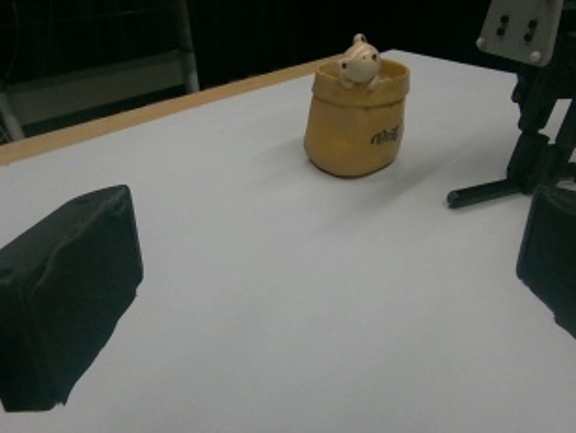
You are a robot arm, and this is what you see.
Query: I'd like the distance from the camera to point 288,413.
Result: 17.1 cm
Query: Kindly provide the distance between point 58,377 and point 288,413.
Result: 12.7 cm
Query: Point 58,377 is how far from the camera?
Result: 6.5 cm
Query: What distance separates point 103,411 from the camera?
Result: 17.4 cm
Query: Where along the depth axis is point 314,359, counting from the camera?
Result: 19.3 cm
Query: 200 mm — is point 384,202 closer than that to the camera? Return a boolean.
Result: false
